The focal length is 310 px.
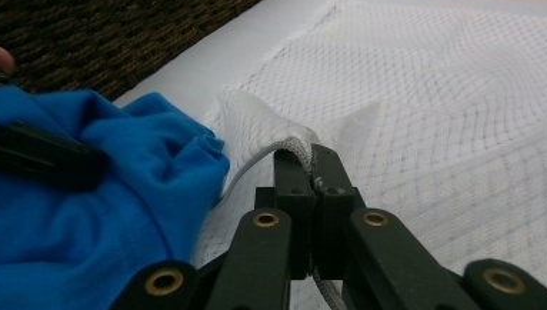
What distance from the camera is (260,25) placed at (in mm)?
335

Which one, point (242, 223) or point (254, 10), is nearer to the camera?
point (242, 223)

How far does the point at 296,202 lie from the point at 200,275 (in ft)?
0.100

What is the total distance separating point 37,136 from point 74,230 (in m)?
0.040

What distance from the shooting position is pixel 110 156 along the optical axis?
146 millimetres

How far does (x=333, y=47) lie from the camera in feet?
0.910

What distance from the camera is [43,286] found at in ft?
0.380

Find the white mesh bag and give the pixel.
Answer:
(446, 103)

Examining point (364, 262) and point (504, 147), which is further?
point (504, 147)

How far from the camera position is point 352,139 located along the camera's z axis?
0.647 ft

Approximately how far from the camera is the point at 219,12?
33.8 cm

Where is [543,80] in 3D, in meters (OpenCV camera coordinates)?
(0.181, -0.050, 0.201)

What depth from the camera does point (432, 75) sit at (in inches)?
8.94

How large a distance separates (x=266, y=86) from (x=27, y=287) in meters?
0.197

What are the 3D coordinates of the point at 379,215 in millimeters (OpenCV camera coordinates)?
(26, 15, 75)

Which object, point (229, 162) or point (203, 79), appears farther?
point (203, 79)

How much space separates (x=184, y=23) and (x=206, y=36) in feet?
0.097

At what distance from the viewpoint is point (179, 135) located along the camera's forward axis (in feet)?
0.562
